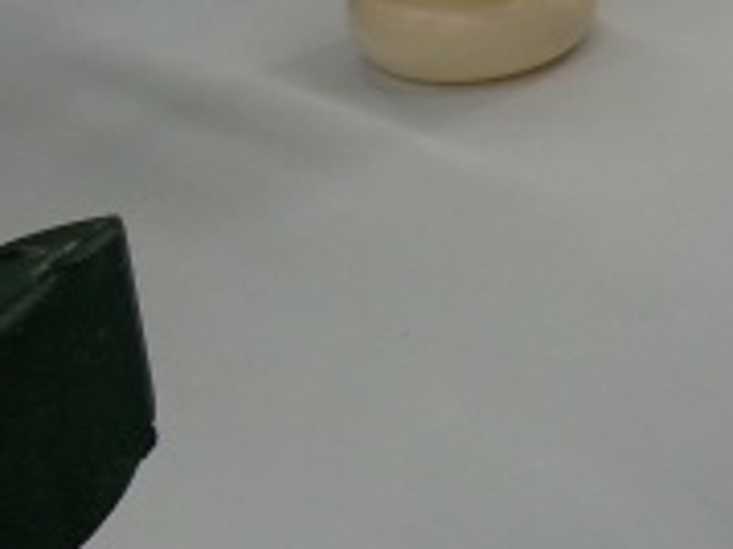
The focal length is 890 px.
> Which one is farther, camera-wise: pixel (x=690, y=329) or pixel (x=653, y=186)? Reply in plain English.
Pixel (x=653, y=186) is the more distant one.
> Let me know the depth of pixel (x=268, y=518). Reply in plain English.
That's 7.5 inches.
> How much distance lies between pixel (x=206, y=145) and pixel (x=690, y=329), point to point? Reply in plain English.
About 7.8 inches apart.
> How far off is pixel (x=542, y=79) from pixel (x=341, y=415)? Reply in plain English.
About 7.2 inches, straight-line.
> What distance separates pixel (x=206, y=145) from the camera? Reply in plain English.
Its depth is about 13.4 inches.
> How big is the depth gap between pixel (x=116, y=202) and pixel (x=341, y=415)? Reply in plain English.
Around 4.1 inches deeper.
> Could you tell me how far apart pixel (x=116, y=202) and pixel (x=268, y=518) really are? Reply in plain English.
Somewhere around 6.2 inches.
